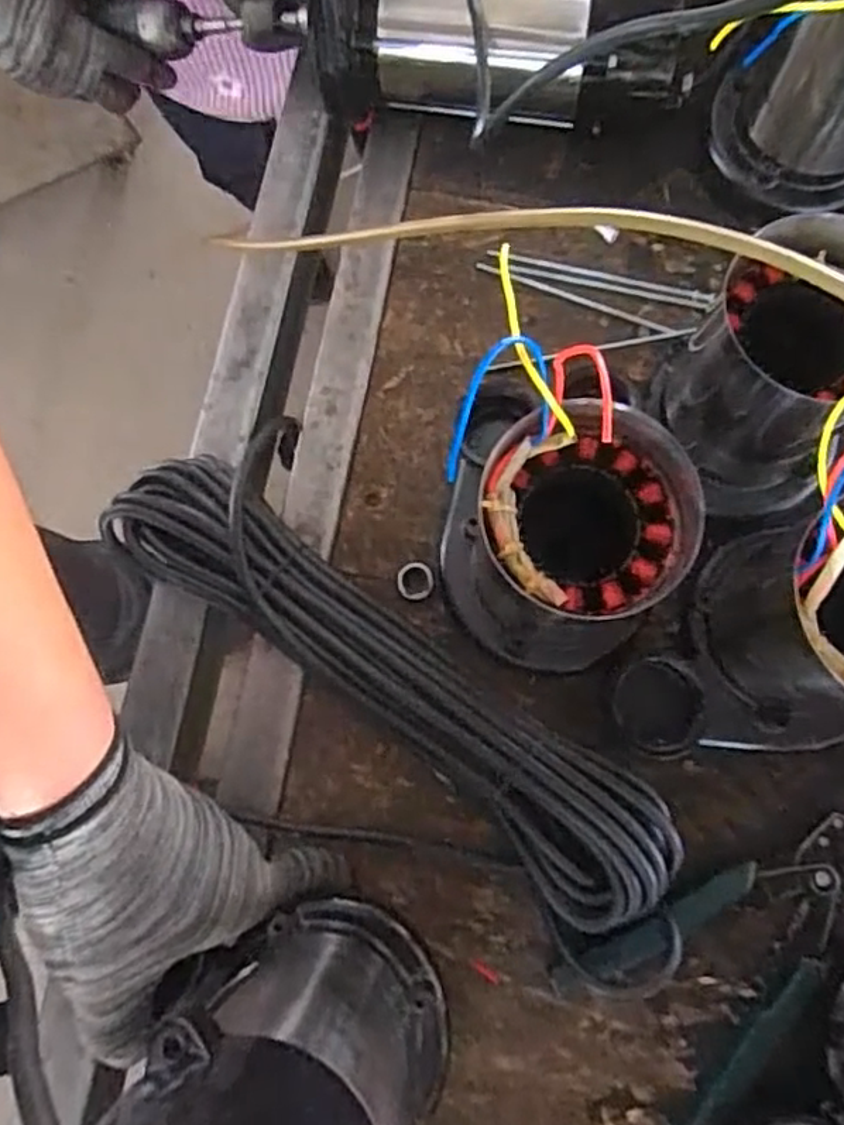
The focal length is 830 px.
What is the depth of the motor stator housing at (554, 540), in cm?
42.6
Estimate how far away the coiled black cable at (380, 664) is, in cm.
46.2
